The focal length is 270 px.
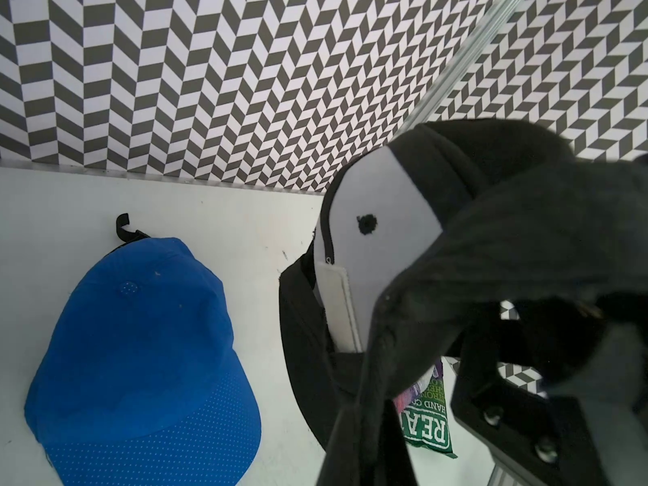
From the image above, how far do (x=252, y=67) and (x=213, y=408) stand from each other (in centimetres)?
44.9

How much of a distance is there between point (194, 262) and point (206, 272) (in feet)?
0.064

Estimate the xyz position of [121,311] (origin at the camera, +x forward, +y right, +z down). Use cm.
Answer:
(29.6, -21.4, 6.9)

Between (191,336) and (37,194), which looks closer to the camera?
(191,336)

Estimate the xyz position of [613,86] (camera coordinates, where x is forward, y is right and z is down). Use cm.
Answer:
(46.3, 50.8, -25.9)

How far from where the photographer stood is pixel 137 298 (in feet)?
1.009

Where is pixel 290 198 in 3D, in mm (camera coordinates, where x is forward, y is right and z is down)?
(688, -81, -102)

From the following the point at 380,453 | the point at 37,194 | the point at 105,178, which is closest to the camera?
the point at 380,453

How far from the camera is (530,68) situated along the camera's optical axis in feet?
1.767

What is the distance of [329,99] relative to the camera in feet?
1.800

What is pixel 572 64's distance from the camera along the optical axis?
19.56 inches

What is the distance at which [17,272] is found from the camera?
1.041 feet

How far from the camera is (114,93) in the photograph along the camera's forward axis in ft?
1.258

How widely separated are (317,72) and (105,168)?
37.9cm

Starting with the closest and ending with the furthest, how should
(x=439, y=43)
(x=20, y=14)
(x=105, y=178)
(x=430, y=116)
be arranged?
(x=20, y=14) → (x=105, y=178) → (x=439, y=43) → (x=430, y=116)

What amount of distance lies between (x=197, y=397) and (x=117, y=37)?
1.312ft

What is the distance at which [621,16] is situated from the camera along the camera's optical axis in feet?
1.469

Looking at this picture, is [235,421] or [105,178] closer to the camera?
[235,421]

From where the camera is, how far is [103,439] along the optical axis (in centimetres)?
26.3

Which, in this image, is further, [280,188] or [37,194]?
[280,188]

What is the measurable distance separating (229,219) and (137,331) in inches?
10.78

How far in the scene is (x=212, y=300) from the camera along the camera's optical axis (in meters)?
0.346

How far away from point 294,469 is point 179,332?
0.221m
